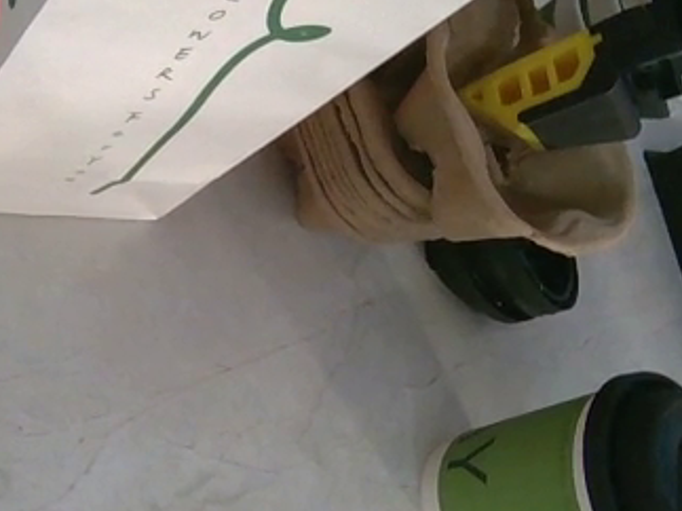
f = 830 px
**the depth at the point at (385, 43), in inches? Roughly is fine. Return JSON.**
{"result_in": 10}

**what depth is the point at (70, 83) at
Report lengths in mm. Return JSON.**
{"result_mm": 232}

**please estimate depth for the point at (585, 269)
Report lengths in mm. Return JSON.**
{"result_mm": 563}

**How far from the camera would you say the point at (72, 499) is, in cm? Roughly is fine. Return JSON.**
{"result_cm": 30}

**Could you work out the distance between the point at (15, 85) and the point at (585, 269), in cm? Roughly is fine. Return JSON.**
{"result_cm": 42}

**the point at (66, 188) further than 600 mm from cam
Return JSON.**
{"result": false}

